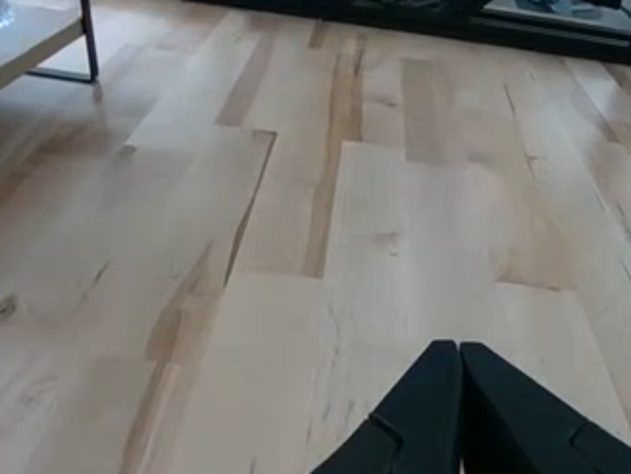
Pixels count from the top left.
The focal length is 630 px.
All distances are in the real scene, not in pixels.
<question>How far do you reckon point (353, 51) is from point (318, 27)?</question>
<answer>5.7 cm</answer>
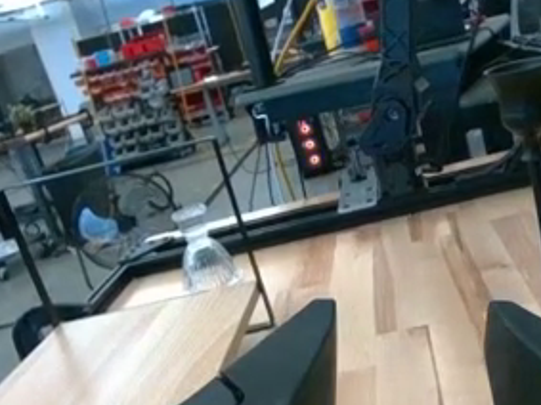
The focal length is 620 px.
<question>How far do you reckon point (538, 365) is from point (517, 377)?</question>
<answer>0.8 cm</answer>
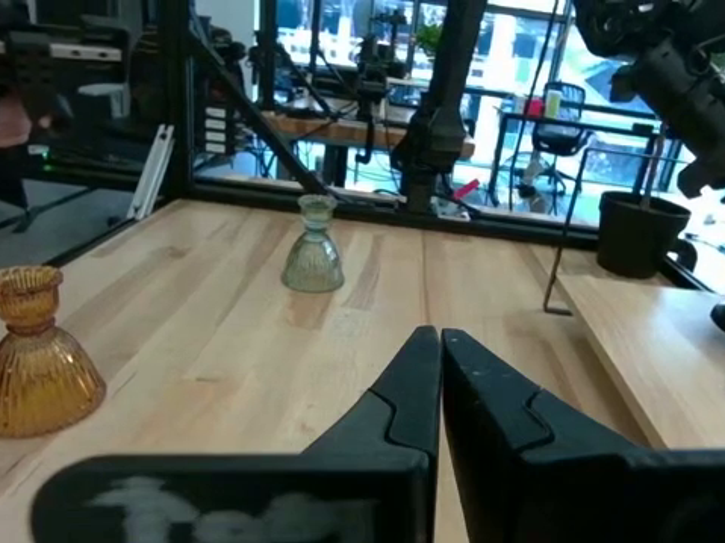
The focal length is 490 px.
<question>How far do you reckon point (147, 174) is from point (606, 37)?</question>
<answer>60.3 cm</answer>
